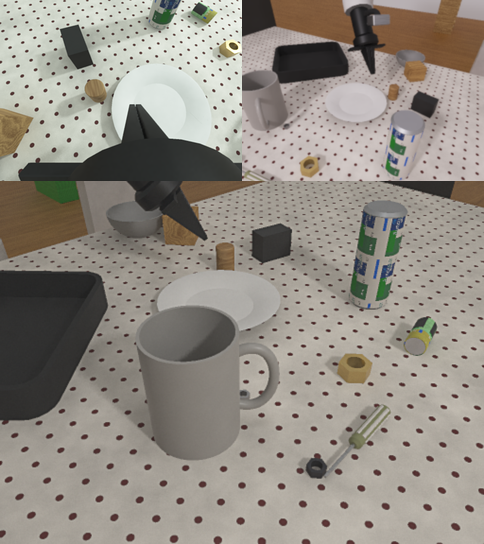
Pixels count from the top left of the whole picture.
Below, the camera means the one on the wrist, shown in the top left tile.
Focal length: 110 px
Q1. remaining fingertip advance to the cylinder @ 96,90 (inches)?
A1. 1.7 in

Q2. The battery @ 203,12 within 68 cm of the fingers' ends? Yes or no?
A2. yes

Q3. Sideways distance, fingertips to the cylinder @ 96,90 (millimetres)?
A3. left by 53 mm

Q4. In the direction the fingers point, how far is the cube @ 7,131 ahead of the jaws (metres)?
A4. 0.009 m

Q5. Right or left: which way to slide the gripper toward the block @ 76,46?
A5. left

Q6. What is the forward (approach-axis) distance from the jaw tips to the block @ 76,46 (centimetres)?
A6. 8.3 cm

